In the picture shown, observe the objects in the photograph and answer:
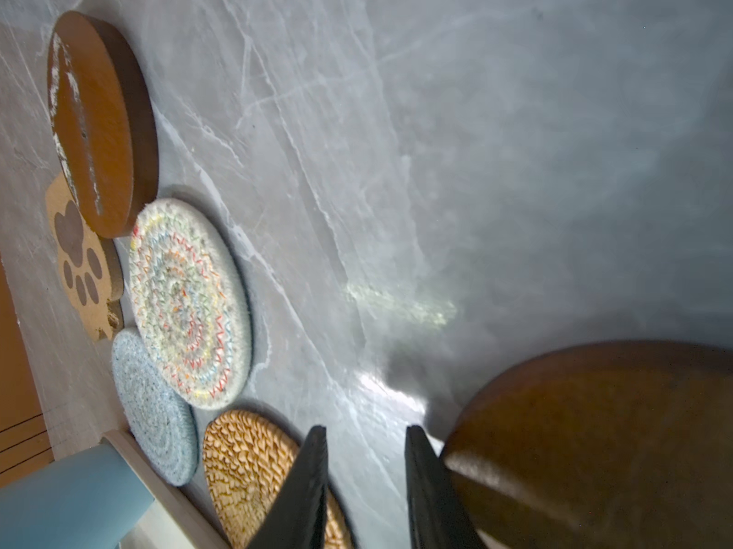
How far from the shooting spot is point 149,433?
0.228m

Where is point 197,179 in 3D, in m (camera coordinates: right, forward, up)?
(-0.078, 0.143, 0.041)

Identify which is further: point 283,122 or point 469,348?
point 283,122

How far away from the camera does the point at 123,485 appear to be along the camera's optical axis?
0.800 feet

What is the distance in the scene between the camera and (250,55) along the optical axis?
10.9 centimetres

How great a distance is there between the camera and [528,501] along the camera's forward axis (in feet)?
0.228

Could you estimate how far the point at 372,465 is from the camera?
0.118m

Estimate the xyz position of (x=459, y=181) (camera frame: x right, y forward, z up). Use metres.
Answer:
(0.024, 0.079, 0.023)

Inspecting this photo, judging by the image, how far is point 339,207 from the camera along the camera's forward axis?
10.1cm

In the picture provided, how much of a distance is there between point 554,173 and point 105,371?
36.3 cm

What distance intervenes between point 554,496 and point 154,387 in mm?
227

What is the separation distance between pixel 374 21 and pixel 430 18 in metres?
0.017

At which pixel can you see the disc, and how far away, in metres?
(632, 451), 0.059 metres

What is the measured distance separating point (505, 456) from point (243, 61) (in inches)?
5.60

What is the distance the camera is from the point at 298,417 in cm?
13.8

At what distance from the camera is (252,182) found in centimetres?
12.2

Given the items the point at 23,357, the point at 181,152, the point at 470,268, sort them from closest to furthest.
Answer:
the point at 470,268, the point at 181,152, the point at 23,357

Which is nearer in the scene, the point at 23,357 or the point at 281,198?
the point at 281,198
